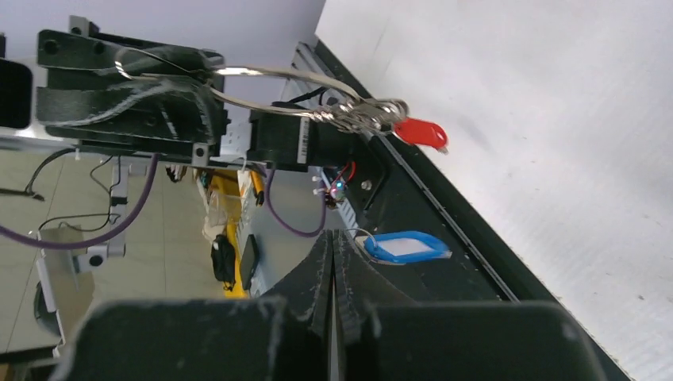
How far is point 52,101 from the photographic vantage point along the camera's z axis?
0.642ft

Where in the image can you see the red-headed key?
(421, 132)

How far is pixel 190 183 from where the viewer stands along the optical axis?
320.7 cm

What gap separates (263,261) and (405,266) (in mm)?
476

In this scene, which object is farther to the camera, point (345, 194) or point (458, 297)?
point (345, 194)

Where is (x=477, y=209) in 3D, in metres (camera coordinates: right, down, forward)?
(0.125, 0.015, 0.304)

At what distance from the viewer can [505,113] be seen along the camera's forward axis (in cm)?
28.6

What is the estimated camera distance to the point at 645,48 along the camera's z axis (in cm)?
20.9

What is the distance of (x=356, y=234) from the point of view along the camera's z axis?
462mm

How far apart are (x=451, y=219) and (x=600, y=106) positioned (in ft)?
0.494

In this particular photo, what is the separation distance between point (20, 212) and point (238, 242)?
2368mm

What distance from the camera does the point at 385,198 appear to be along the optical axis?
0.419 meters

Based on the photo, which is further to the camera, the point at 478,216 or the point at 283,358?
the point at 478,216

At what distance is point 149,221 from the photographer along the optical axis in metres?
2.824

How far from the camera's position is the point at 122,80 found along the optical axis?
17.7 cm

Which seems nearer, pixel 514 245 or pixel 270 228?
pixel 514 245

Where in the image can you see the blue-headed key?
[405, 248]

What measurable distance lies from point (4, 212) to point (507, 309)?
324.4 centimetres

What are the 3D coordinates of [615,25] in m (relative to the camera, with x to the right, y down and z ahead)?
(0.183, -0.111, 0.223)
